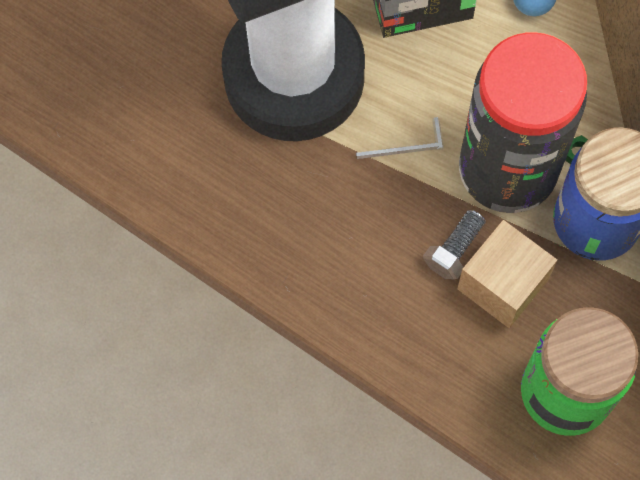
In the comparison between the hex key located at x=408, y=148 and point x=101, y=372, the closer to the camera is the hex key located at x=408, y=148.
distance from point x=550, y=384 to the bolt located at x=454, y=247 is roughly 14.3 centimeters
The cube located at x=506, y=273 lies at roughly 98.6 centimeters from the camera.
